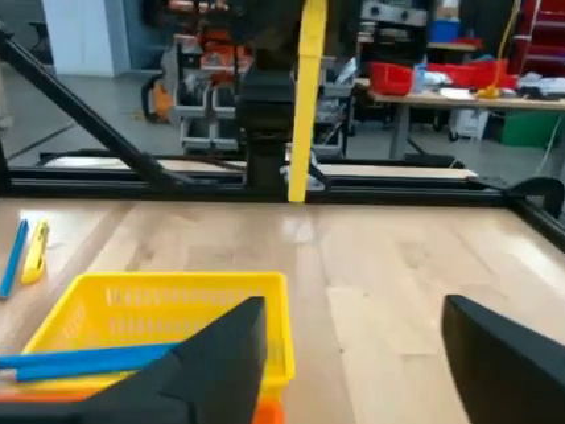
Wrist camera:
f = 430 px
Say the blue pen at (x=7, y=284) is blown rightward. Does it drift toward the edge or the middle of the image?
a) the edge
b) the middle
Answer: b)
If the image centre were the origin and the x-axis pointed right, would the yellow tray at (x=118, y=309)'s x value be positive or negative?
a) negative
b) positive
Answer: a)
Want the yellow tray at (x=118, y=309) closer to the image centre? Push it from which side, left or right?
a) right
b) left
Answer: b)
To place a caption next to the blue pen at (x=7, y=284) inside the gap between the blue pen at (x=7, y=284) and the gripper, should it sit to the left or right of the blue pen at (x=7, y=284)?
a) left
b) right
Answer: b)
